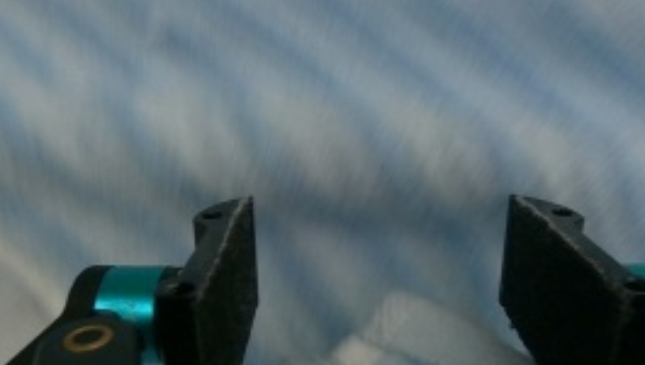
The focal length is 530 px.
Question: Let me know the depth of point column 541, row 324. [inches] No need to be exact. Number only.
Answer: 3

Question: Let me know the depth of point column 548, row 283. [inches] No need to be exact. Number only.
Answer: 3

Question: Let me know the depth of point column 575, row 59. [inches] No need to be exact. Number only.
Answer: 5

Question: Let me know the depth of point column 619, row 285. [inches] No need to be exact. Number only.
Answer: 3

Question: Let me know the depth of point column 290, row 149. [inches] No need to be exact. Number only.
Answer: 5

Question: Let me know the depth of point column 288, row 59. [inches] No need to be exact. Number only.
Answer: 5

